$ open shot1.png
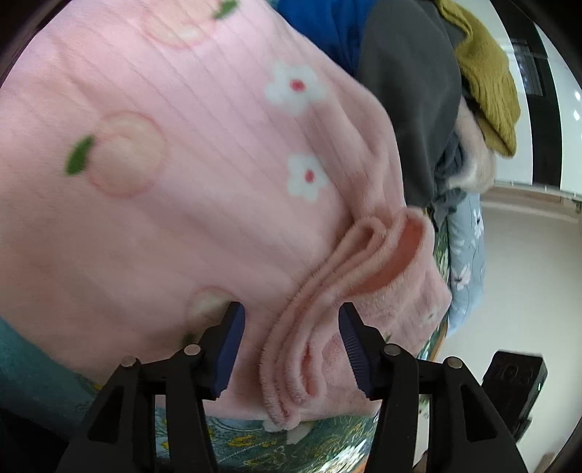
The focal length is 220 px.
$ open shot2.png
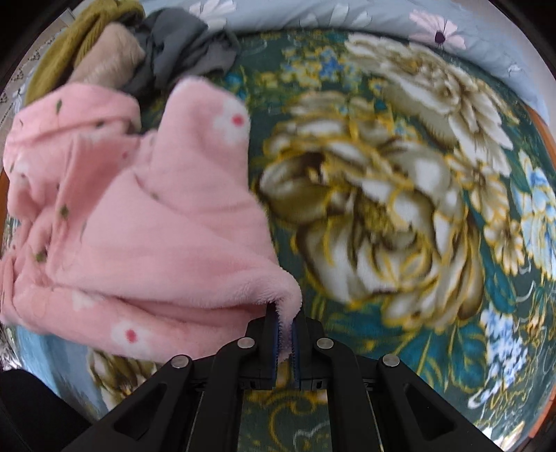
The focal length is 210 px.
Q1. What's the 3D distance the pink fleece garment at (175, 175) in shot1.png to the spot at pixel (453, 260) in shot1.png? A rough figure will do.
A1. 681 millimeters

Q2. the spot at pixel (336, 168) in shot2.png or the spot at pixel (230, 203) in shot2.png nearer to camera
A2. the spot at pixel (230, 203) in shot2.png

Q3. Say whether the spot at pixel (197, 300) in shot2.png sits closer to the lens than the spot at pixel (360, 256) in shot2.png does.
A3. yes

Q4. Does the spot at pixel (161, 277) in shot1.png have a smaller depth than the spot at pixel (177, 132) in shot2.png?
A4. yes

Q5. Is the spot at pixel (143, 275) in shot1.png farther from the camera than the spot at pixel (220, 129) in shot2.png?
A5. no

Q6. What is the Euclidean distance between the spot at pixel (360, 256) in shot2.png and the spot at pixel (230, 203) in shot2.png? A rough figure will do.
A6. 95 millimeters

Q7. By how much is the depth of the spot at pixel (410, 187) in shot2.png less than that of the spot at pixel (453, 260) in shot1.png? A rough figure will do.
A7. 368 millimeters

